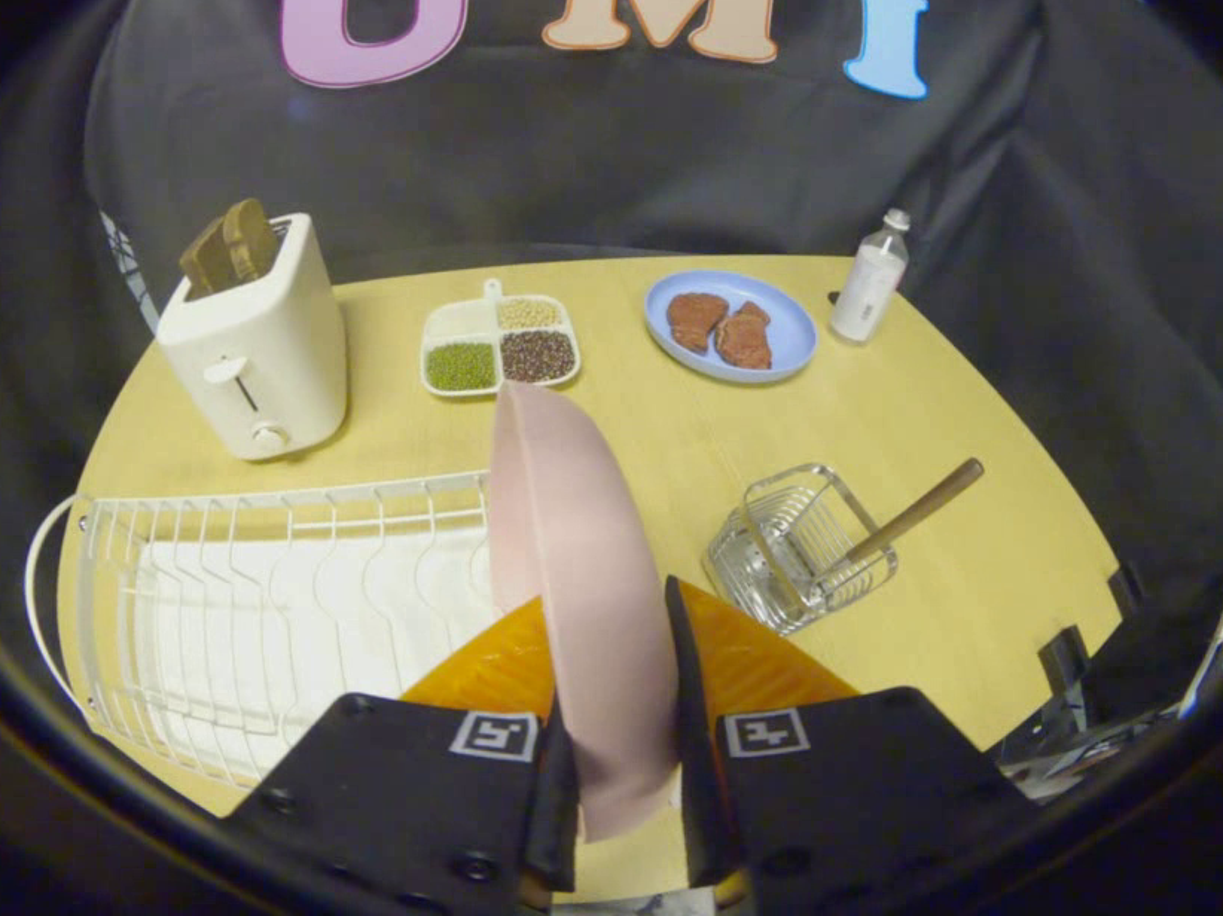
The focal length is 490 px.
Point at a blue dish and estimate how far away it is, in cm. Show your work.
Location: (792, 336)
Endpoints: (644, 298), (812, 354)
Apparent size = sqrt((812 - 644)^2 + (354 - 298)^2) = 177 px
Physical size: about 21.5 cm
Depth = focal length * physical size / apparent size = 490 * 21.5 / 177 = 59.5 cm
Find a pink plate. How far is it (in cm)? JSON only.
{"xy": [583, 589], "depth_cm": 9.2}
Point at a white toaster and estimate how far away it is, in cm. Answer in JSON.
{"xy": [256, 344], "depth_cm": 25.7}
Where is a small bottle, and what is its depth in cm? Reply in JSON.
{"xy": [871, 280], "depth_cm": 52.7}
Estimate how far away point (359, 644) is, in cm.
24.7
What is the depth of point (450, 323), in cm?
49.8
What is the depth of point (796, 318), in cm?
58.2
